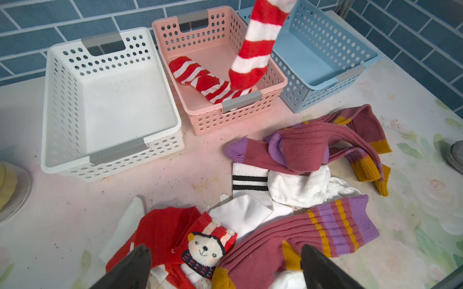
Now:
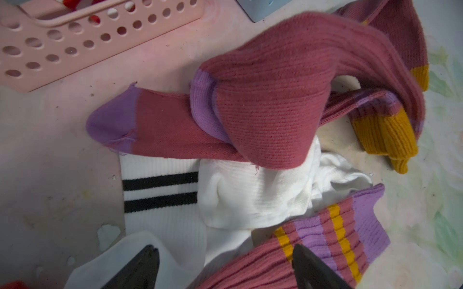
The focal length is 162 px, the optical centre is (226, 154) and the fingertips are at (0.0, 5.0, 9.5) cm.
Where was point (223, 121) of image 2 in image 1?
[284, 153]
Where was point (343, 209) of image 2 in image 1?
[343, 203]
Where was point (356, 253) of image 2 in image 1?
[353, 230]
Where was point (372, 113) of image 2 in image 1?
[358, 159]
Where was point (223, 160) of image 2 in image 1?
[280, 172]
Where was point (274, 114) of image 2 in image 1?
[306, 149]
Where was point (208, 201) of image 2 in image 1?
[274, 188]
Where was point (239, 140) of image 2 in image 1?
[291, 160]
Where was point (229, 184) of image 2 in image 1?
[284, 183]
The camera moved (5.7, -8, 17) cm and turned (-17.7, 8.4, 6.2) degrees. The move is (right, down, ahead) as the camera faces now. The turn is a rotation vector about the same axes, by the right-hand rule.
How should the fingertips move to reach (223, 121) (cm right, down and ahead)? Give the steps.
Match in image 1: (284, 153)
Lens distortion: small
Corrected for the turn = (284, 153) rotated by (17.7, -8.4, -6.2) degrees = (257, 97)
Parallax in x = 257 - 223 = 34 px
Pixels from centre = 257 - 226 = 31 px
Depth = (focal length * move right - pixels from centre * move ahead) / parallax = (162 * 5.7 - 31 * 17) / 34 = (923.4 - 527) / 34 = 396.4 / 34 = 11.7 cm
Right of the camera ≈ -0.2 cm
Down from the camera ≈ -2.2 cm
Offset = (right, down, depth) - fingertips = (-0.2, -2.2, 11.7) - (0.0, 5.0, 9.5) = (-0.2, -7.2, 2.2) cm
Is that point where the fingertips would close? no
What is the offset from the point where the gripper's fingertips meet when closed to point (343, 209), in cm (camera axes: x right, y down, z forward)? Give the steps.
Match in image 1: (343, 203)
Lens distortion: small
Corrected for the turn = (343, 203) rotated by (17.7, -8.4, -6.2) degrees = (309, 140)
Parallax in y = 140 - 209 = -69 px
Pixels from centre = 140 - 154 = -14 px
Depth = (focal length * move down - pixels from centre * move ahead) / parallax = (162 * (-8) - (-14) * 17) / (-69) = (-1296 - (-238)) / (-69) = -1058 / (-69) = 15.3 cm
Right of the camera ≈ 11.1 cm
Down from the camera ≈ 4.9 cm
Offset = (right, down, depth) - fingertips = (11.1, 4.9, 15.3) - (0.0, 5.0, 9.5) = (11.1, -0.1, 5.8) cm
Is that point where the fingertips would close? no
